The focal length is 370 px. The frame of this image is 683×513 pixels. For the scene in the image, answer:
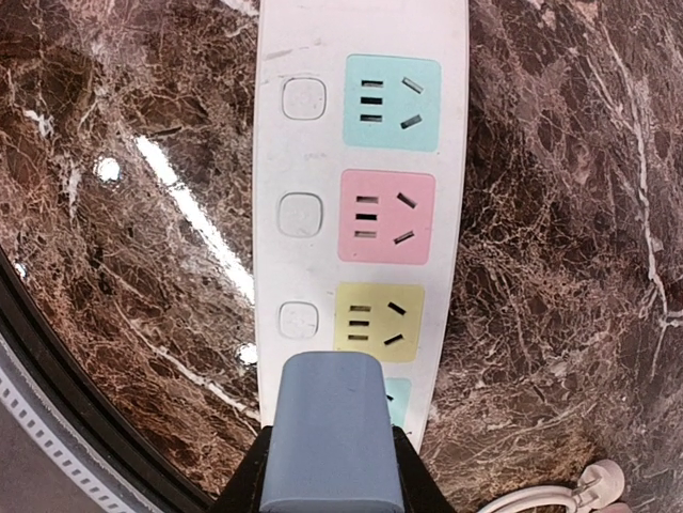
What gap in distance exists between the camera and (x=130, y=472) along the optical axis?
21.5cm

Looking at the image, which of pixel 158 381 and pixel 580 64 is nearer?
pixel 580 64

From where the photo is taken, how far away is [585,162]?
0.149 metres

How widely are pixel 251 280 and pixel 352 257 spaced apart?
0.193 feet

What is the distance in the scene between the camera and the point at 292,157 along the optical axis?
0.126m

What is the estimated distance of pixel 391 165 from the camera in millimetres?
125

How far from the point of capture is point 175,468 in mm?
208

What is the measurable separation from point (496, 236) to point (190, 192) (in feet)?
0.476

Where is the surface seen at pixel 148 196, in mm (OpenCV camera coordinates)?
(-89, -30, 161)

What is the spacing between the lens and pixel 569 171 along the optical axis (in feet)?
0.493

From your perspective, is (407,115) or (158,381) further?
(158,381)

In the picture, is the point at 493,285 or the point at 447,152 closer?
the point at 447,152

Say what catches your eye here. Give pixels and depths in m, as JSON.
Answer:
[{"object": "power strip", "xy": [363, 214], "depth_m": 0.130}, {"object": "blue plug", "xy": [331, 428], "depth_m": 0.069}]

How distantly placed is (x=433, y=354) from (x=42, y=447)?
1.055 ft

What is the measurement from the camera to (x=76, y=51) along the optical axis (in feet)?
0.463

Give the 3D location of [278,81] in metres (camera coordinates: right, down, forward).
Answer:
(-0.019, -0.062, 0.119)

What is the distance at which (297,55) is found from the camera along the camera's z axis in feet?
0.380
